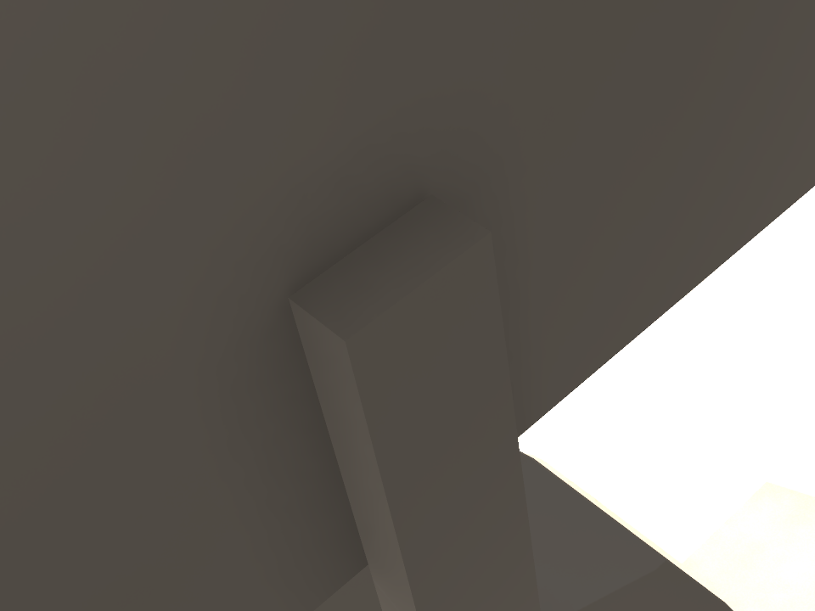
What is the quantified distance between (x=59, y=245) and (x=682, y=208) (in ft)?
0.879

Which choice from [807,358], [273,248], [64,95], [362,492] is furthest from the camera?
[807,358]

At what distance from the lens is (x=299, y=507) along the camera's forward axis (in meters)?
0.418

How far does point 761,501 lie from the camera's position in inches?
24.50

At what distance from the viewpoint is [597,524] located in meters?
0.615

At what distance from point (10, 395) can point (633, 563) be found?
1.183ft

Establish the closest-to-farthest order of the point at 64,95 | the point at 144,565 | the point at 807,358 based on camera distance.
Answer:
the point at 64,95 → the point at 144,565 → the point at 807,358

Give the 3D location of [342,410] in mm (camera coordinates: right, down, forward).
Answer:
(-19, 31, 384)

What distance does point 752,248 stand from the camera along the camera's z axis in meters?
0.738

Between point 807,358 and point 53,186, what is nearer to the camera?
point 53,186

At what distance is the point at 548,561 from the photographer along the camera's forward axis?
60.5 cm

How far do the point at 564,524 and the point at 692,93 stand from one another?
24.0 cm

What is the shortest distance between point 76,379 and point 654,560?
34.9 centimetres

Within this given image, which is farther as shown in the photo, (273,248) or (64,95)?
(273,248)

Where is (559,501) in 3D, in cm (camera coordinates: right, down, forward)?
(7.3, 9.4, 62.7)

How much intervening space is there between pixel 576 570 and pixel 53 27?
1.322 feet

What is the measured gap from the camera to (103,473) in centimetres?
34.9

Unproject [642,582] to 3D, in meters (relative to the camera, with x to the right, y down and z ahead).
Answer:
(0.107, 0.126, 0.590)

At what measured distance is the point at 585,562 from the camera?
60.2cm

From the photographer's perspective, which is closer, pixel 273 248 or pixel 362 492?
pixel 273 248

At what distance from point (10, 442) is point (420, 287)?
0.115m

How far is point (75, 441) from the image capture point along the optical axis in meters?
0.336

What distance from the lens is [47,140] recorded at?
11.24 inches
